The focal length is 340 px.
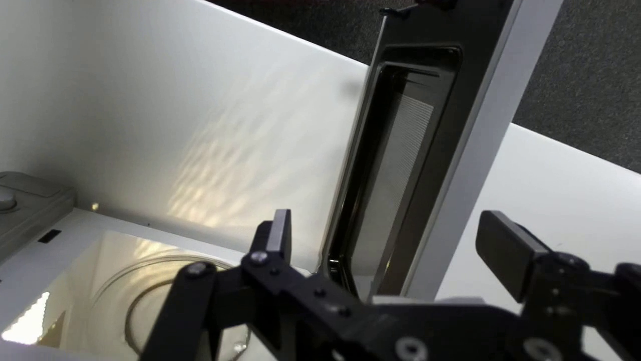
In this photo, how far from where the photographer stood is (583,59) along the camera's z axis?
1.392 metres

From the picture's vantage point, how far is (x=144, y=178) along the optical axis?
1.486 ft

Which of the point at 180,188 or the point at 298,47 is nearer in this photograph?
the point at 298,47

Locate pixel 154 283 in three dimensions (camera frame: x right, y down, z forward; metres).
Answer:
(-0.213, 0.137, 0.454)

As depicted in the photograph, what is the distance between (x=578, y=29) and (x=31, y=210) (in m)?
1.772

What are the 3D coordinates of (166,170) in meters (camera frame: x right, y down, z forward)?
(-0.197, -0.013, 0.452)

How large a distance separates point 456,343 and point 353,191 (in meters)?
0.355

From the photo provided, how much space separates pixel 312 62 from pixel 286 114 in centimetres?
7.1

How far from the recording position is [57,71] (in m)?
0.397

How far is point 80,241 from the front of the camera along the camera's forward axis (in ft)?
1.297

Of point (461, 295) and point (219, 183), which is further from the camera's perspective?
point (461, 295)

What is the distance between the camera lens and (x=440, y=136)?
222mm

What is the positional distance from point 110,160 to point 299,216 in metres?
0.257

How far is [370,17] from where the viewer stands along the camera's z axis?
125.4 cm

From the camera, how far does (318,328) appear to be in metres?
0.083

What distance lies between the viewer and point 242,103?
1.412ft

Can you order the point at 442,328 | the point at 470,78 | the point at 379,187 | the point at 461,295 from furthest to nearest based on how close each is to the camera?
1. the point at 461,295
2. the point at 379,187
3. the point at 470,78
4. the point at 442,328

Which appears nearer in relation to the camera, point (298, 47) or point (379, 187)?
point (379, 187)

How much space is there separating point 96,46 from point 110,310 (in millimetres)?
328

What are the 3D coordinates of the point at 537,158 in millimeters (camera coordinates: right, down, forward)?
(324, -32, 500)

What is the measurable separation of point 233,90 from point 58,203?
9.62 inches

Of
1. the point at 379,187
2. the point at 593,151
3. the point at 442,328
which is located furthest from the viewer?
the point at 593,151

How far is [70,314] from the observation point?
39.8 cm
